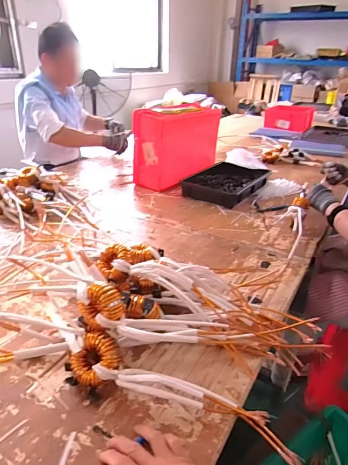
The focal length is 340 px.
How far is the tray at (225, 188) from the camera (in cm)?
141.8
